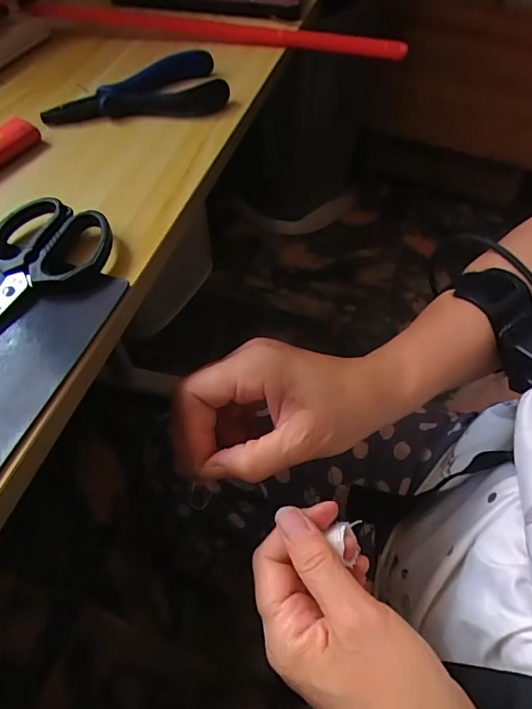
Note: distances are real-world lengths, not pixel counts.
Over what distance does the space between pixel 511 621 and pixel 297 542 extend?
139mm

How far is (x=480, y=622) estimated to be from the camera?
27.4cm

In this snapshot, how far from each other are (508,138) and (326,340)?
75.1cm

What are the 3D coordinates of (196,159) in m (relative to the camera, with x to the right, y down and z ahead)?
(-0.044, -0.124, 0.292)

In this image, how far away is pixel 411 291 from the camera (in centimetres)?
132.4

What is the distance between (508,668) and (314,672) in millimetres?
133

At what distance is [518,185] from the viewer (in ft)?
4.581

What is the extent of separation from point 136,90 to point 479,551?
0.378 metres

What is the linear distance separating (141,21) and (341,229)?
118.8 centimetres

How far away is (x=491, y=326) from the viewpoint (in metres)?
0.296

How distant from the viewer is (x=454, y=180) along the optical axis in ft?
4.577

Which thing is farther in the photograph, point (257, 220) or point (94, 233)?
point (257, 220)

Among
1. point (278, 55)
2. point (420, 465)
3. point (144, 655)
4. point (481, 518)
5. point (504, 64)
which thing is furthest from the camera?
point (504, 64)

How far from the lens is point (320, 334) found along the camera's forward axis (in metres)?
1.243

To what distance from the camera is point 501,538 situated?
0.287 m

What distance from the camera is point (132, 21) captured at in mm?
361

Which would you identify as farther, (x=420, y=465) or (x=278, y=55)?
(x=420, y=465)

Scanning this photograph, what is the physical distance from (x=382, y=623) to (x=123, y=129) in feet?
1.050

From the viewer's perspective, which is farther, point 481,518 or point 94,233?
point 481,518

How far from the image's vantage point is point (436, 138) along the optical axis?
1.283 m

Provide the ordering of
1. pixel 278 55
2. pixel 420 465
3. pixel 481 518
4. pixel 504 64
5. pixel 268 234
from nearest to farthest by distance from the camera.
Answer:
pixel 481 518, pixel 278 55, pixel 420 465, pixel 504 64, pixel 268 234

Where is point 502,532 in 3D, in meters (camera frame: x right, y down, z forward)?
(0.148, 0.112, 0.289)

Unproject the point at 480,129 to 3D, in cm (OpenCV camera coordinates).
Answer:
(57.8, -60.6, 124.1)
